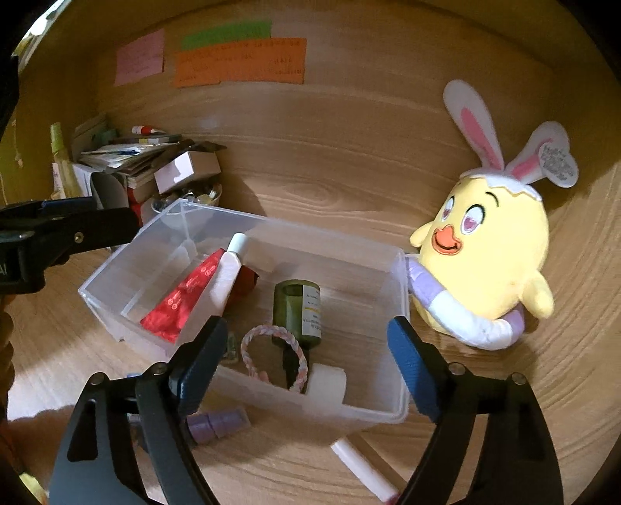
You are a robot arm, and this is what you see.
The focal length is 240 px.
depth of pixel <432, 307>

Maybe 17.6 cm.

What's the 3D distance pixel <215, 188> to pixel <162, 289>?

15.9 cm

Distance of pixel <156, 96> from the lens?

Roughly 27.3 cm.

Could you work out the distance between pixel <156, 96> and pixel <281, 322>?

~40.5 cm

